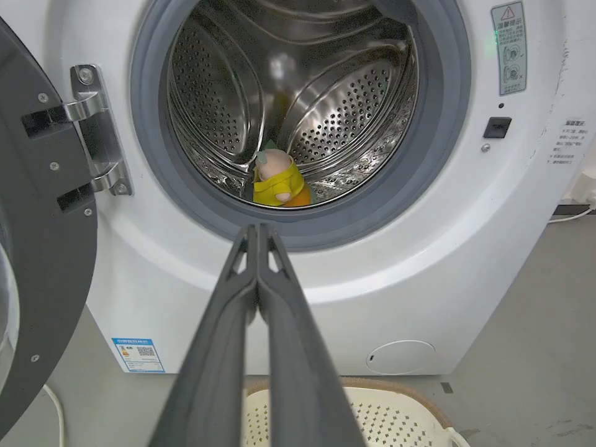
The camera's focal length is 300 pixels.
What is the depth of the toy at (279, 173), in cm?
53.6
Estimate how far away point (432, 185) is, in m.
0.350
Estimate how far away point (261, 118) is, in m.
0.696
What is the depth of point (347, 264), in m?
0.418
